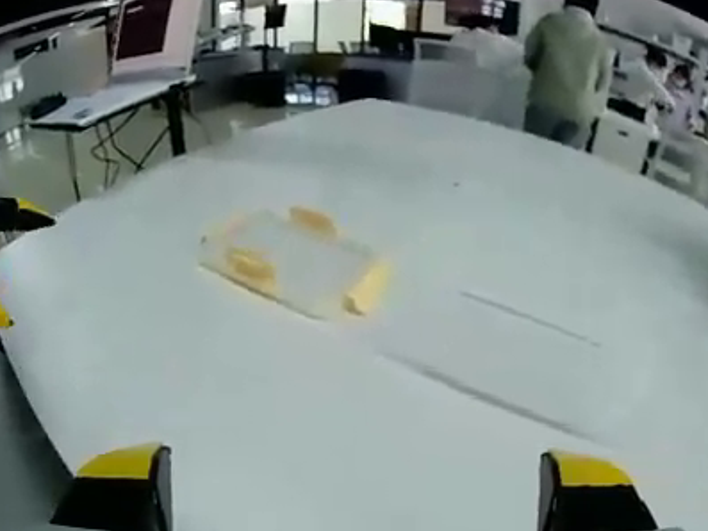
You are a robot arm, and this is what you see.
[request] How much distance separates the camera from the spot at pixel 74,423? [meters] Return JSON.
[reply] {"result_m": 0.199}
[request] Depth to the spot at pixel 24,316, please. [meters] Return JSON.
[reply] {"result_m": 0.281}
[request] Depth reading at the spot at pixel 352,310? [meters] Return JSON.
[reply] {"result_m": 0.316}
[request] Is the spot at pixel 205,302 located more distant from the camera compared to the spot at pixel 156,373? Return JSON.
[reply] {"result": true}
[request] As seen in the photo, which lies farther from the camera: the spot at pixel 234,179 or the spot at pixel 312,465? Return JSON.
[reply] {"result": "spot at pixel 234,179"}
